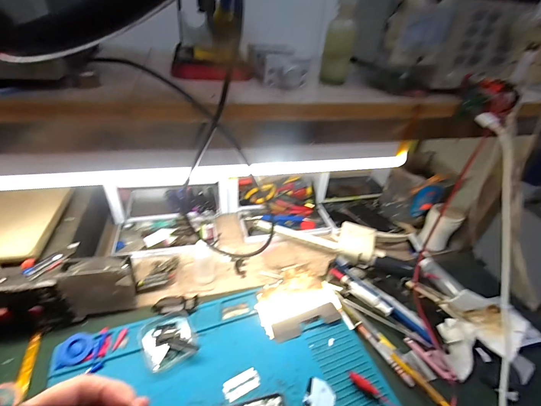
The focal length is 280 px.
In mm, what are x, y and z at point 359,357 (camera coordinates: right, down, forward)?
(118, 205, 375)

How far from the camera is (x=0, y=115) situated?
0.231 metres

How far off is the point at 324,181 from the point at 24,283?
20.45 inches

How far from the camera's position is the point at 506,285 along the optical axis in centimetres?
30.0

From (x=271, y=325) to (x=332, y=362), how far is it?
3.65 inches

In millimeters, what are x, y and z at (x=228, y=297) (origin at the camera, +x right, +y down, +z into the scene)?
(-64, 146, 434)

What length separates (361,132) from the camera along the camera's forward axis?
1.093ft

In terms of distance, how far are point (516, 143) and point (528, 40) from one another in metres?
1.696

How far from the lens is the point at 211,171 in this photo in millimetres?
540

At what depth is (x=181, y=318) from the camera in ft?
1.280

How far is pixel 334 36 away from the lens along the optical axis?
0.345m

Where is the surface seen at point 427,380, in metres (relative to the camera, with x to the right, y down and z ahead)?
(0.200, 0.226, 0.358)

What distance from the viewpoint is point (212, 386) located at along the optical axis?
334mm

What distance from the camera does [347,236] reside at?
1.615ft

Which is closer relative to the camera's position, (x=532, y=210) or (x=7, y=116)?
(x=7, y=116)

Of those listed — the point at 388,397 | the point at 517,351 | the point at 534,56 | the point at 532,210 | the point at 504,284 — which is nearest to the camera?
the point at 504,284

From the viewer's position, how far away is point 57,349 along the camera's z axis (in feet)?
1.136

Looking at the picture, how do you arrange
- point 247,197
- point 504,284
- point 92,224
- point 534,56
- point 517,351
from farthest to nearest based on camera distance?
point 534,56, point 247,197, point 92,224, point 517,351, point 504,284

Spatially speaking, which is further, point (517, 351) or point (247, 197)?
point (247, 197)

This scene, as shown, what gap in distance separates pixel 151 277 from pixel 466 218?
0.551m

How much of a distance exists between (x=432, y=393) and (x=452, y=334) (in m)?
0.095

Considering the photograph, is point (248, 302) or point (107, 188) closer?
point (248, 302)

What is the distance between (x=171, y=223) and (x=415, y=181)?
48.0 cm
